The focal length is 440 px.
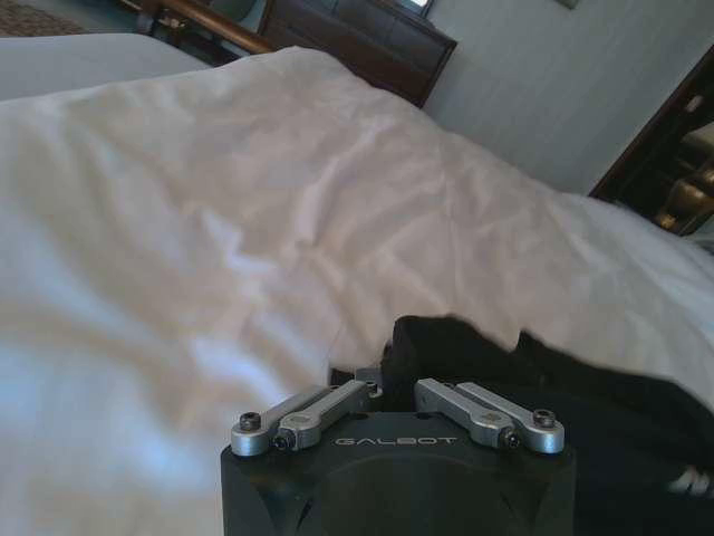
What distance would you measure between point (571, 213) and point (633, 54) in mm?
2557

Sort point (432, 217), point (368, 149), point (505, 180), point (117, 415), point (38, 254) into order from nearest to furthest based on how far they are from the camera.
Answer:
point (117, 415), point (38, 254), point (432, 217), point (368, 149), point (505, 180)

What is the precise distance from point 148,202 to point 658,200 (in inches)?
139.46

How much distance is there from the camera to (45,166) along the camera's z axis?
306mm

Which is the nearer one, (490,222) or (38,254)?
(38,254)

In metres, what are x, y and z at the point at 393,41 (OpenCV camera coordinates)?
(0.208, -1.399, 2.652)

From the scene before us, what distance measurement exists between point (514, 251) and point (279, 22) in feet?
8.339

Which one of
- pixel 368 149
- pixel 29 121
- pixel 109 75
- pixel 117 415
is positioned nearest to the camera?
pixel 117 415

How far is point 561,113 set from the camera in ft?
10.476

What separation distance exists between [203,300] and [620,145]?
146.83 inches

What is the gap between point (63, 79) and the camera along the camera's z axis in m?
0.857

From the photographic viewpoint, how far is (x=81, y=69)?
3.044 ft

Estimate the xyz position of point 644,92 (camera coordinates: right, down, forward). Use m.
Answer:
(2.008, -1.274, 3.075)

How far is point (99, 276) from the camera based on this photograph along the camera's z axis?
0.911 feet

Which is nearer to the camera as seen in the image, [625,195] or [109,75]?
[109,75]

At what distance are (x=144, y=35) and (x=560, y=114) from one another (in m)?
2.850

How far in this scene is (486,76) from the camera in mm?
3121

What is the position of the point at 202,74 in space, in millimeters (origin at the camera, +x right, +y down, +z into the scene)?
(-236, -300, 661)

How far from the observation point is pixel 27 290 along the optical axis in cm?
24.0

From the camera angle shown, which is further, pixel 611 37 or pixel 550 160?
pixel 550 160

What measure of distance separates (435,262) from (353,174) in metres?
0.203

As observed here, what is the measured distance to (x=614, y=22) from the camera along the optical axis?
113.98 inches

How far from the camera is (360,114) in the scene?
1030 millimetres
